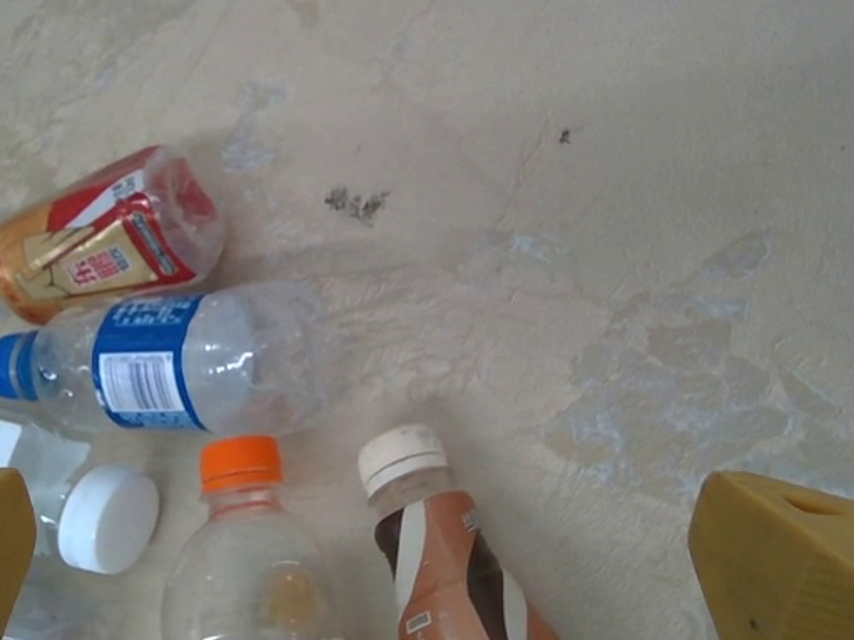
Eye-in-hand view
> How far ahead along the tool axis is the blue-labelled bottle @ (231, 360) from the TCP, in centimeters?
12.7
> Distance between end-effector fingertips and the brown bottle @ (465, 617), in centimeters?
12.8
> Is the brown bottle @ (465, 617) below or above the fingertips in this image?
Below
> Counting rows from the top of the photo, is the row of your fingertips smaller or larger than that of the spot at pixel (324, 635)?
Smaller
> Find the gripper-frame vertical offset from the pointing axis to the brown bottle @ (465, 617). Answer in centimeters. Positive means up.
-10.9
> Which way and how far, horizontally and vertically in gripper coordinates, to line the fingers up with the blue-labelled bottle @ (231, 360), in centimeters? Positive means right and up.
(-4.7, -6.5)
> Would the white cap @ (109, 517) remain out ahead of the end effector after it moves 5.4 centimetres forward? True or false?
True
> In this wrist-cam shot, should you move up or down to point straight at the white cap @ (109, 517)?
down
